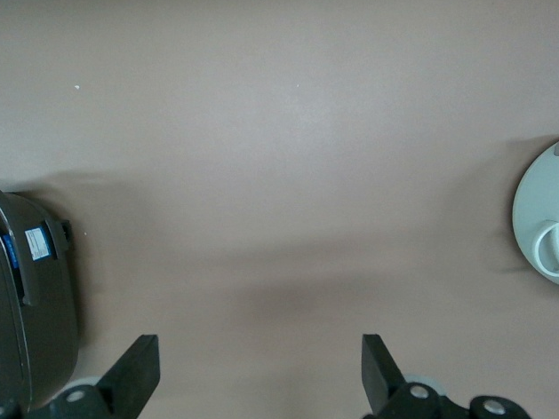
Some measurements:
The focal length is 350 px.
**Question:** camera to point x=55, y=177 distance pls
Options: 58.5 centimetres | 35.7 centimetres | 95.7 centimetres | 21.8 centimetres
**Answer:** 58.5 centimetres

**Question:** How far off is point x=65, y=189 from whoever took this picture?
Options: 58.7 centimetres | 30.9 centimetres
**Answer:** 58.7 centimetres

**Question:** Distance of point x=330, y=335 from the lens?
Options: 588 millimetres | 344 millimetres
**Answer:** 588 millimetres

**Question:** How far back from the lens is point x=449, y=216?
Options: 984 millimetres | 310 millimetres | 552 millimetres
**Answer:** 552 millimetres

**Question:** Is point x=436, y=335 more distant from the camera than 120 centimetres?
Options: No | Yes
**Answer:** No

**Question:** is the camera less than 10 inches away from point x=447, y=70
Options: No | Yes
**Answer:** No

